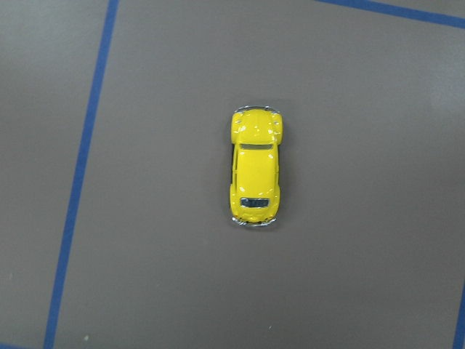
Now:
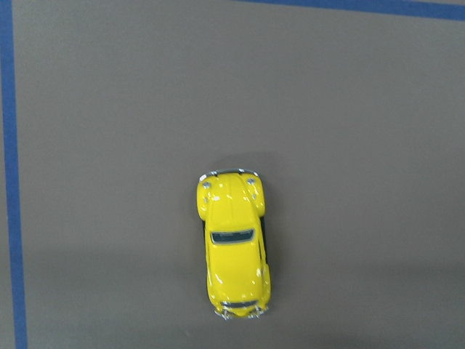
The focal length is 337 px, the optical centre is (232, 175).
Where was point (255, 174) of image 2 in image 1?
[277, 111]
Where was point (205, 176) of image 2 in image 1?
[240, 109]
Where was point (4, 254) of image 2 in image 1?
[74, 154]
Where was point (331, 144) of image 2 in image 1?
[336, 98]
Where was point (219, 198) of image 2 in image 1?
[248, 122]
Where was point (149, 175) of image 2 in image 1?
[197, 105]
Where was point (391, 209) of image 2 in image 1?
[379, 155]
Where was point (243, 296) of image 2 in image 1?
[260, 193]
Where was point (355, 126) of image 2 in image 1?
[354, 87]
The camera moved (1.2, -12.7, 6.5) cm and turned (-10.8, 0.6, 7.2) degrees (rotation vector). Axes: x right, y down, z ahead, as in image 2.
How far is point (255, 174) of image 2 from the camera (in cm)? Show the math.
Same point in image 1: (277, 111)
Lens distortion: small
Corrected for the turn = (277, 111) rotated by (10.8, -0.6, -7.2) degrees = (263, 37)
Parallax in y = 37 - 174 = -137 px
Pixels from centre = 37 - 175 = -138 px
Depth = (focal length * move down - pixels from centre * move ahead) / parallax = (337 * (-12.7) - (-138) * 6.5) / (-137) = (-4279.9 - (-897)) / (-137) = -3382.9 / (-137) = 24.7 cm
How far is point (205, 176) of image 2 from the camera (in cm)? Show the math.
Same point in image 1: (240, 109)
Lens distortion: small
Corrected for the turn = (240, 109) rotated by (10.8, -0.6, -7.2) degrees = (224, 40)
Parallax in y = 40 - 176 = -136 px
Pixels from centre = 40 - 175 = -135 px
Depth = (focal length * move down - pixels from centre * move ahead) / parallax = (337 * (-12.7) - (-135) * 6.5) / (-136) = (-4279.9 - (-877.5)) / (-136) = -3402.4 / (-136) = 25.0 cm
